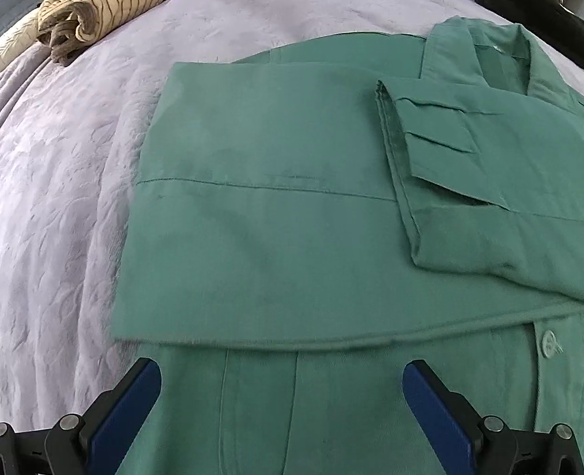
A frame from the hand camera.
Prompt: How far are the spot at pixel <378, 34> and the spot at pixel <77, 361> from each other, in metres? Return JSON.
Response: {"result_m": 0.332}

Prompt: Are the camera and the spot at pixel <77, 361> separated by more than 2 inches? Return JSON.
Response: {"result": true}

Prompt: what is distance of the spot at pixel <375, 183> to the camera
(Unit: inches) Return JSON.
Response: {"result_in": 5.7}

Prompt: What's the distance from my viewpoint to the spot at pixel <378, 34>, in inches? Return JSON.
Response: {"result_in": 8.0}

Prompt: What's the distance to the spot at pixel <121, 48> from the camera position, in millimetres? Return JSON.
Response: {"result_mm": 283}

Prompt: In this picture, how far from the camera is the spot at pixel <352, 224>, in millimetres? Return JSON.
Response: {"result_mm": 136}

